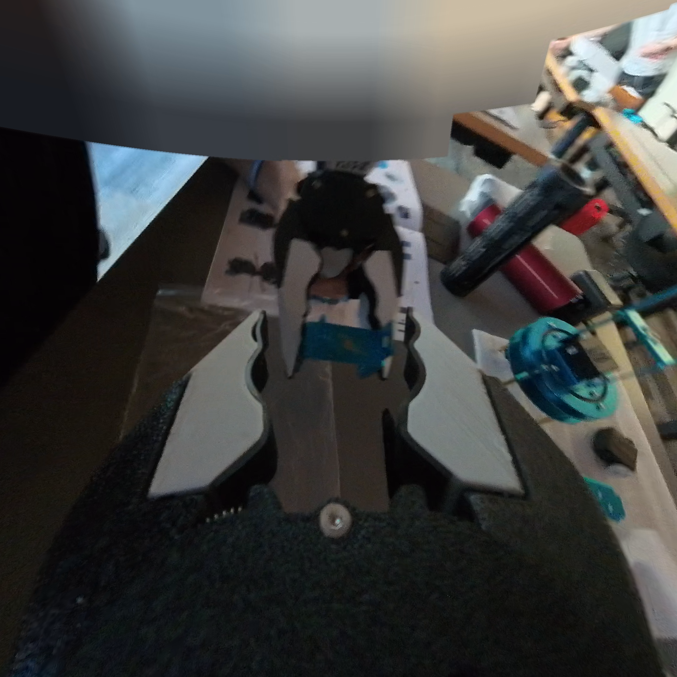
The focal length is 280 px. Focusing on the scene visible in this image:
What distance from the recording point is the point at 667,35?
84.70 inches

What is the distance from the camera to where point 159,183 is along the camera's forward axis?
4.281 feet

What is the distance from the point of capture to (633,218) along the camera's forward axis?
1.234m

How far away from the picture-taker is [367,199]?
0.228m

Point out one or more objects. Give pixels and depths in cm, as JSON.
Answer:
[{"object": "round blue assembly", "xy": [560, 377], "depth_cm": 30.1}]

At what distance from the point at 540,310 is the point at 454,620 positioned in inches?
21.45

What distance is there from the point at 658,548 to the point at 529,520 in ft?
1.443

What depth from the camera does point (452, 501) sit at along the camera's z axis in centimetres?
6.3

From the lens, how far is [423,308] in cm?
39.4

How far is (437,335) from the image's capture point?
0.362ft

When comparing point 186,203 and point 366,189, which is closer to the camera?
point 366,189

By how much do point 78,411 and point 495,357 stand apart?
450 mm

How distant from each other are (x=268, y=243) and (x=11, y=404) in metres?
0.270

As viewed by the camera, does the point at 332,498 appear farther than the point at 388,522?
Yes

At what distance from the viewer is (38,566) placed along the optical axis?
177 millimetres

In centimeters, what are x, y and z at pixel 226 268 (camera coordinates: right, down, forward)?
(-12.7, -8.0, 32.2)

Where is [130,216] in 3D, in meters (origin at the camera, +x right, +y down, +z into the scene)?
(-0.864, -0.505, 1.178)
